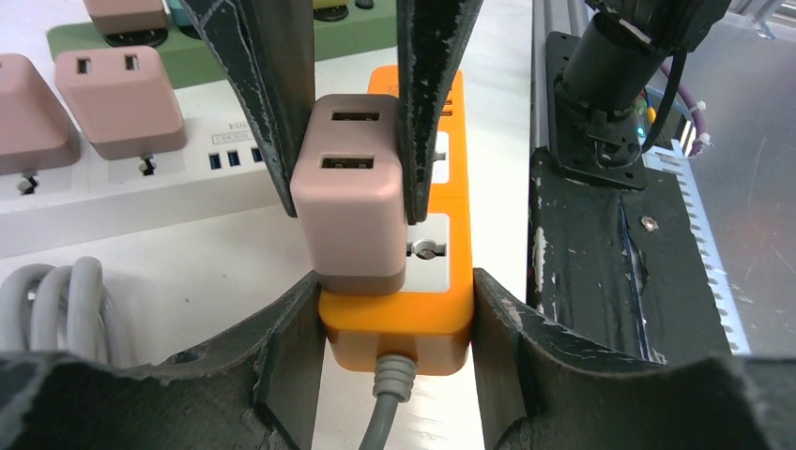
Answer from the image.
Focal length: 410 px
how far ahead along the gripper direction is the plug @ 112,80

7.9 cm

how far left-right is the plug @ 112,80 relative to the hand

left by 12.4 cm

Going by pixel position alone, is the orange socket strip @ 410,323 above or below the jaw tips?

below

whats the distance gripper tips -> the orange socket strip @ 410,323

3.2 cm

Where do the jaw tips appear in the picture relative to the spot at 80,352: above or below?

above

